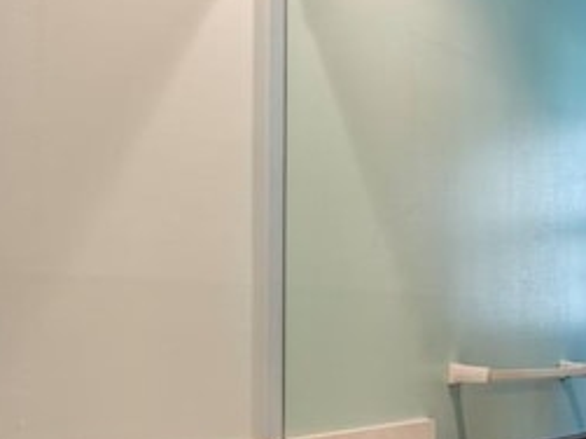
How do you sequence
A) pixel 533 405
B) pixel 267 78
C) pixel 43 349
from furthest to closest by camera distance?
1. pixel 267 78
2. pixel 533 405
3. pixel 43 349

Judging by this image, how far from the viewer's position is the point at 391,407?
4.19ft

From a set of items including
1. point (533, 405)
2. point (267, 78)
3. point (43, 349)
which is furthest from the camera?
point (267, 78)

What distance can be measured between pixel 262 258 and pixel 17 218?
0.54 metres

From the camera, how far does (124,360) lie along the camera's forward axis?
1.08 meters

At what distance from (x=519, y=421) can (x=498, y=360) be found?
132 mm

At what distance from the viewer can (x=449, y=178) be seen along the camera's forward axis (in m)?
1.37

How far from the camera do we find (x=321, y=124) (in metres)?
1.44

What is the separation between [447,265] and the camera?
52.8 inches

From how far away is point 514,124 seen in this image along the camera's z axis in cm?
134

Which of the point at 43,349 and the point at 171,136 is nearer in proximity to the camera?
the point at 43,349

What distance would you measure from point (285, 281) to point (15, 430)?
0.63 meters

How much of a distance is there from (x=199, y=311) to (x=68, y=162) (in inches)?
14.8

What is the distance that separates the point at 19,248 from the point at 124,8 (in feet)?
1.57

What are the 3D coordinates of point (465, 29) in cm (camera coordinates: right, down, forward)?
(30, -35, 142)

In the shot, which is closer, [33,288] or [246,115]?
[33,288]

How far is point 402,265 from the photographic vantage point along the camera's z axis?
4.49 feet

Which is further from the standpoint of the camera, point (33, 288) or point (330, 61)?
point (330, 61)

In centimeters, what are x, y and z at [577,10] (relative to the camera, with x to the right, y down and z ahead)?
(45, -34, 133)

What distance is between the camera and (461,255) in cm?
134

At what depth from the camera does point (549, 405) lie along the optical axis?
116cm

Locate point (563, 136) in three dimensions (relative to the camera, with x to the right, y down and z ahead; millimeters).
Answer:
(428, -125, 1278)

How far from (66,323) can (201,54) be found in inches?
23.2
